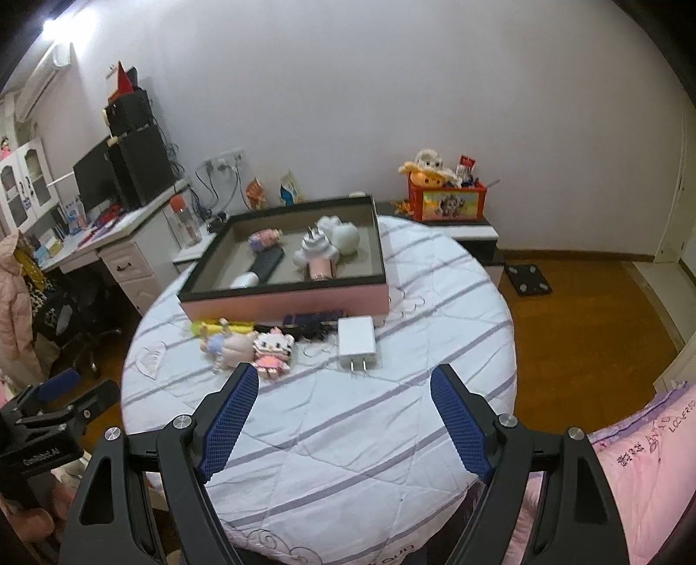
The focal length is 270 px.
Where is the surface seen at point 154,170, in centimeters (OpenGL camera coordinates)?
(-91.7, 62.4, -95.8)

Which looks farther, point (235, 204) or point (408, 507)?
point (235, 204)

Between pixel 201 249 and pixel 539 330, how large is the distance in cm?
167.6

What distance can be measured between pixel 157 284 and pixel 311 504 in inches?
46.85

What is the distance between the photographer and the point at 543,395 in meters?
0.833

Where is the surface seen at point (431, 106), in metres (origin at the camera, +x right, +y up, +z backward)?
(0.402, 0.865, -0.935)

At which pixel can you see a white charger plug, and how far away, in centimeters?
[356,340], 27.9 centimeters

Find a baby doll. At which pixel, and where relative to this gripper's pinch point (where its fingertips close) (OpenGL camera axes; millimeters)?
(226, 345), offset (-132, -17, -151)

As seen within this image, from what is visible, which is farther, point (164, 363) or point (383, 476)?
point (164, 363)

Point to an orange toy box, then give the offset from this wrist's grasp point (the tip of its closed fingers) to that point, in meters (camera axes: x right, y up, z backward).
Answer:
[445, 202], offset (0.433, 0.439, -0.895)

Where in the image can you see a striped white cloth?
(348, 426)

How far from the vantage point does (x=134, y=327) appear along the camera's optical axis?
145.4cm

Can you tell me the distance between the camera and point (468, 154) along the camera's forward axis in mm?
1074

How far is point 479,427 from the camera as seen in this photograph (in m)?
0.069

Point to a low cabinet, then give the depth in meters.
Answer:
(461, 230), 1.015 meters

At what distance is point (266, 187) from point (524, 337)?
1.474m

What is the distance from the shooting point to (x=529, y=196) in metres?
1.163

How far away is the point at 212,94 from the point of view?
89.2 cm

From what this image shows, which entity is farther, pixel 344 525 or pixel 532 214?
pixel 532 214

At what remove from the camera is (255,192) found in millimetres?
1172

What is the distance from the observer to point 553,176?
41.20 inches

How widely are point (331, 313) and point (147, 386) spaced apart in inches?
10.73
